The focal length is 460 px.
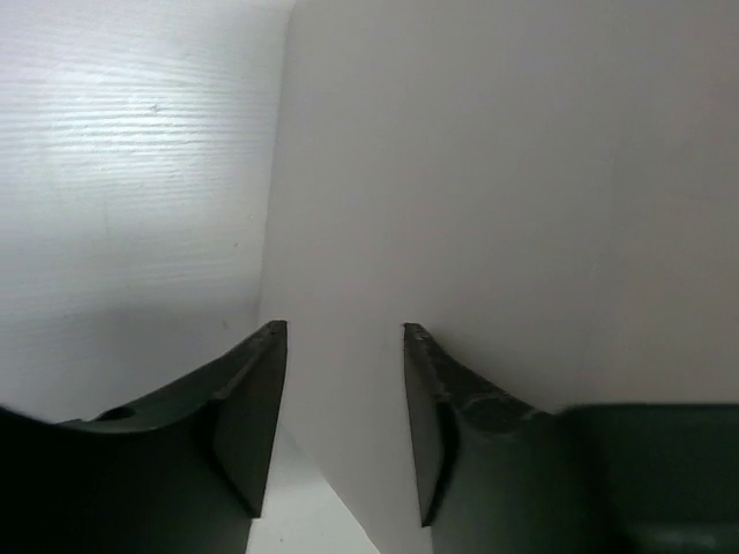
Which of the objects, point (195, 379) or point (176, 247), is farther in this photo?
point (176, 247)

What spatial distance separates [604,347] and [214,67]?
0.256 meters

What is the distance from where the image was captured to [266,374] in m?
0.119

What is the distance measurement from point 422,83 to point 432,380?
3.92 inches

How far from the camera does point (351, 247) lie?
0.610 ft

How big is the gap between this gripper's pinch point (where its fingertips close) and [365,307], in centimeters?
2.8

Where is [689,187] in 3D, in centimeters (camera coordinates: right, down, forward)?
(6.0, -1.7, 8.1)

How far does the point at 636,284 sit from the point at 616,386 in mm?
21

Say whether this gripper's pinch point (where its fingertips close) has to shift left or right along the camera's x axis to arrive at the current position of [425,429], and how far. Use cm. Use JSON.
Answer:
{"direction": "right", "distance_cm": 2.0}

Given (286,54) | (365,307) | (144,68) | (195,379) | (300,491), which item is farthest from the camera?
(300,491)

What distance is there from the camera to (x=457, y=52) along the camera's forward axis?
0.432 feet

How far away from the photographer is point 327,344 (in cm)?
20.5

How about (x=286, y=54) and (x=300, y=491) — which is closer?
(x=286, y=54)

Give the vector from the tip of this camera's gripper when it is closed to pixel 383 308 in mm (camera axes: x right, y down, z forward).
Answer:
(14, -7, 16)

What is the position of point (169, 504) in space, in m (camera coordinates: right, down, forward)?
(-0.028, 0.032, 0.065)

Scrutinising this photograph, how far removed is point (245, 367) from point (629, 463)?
0.083 m

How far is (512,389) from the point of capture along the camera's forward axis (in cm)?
11.4

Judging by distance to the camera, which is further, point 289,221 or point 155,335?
point 155,335

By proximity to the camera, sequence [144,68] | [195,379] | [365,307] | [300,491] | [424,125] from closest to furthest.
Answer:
[195,379] < [424,125] < [365,307] < [144,68] < [300,491]

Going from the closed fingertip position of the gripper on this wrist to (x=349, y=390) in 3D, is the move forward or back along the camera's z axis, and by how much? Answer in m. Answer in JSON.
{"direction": "forward", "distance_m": 0.038}

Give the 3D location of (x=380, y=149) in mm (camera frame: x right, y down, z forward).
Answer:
(7, -49, 168)

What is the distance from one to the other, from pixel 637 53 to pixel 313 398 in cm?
18.2

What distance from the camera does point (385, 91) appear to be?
0.167 meters

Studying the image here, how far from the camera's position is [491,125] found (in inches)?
4.73

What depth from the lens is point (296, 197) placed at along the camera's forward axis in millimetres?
244

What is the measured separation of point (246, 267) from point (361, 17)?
16.6cm

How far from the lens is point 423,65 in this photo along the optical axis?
5.74 inches
